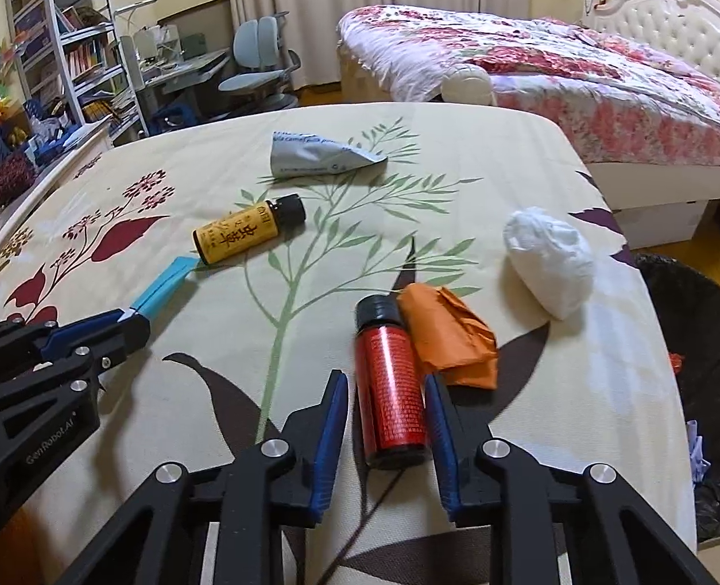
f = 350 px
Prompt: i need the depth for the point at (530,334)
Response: 6.1 inches.

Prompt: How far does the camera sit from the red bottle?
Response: 4.6 inches.

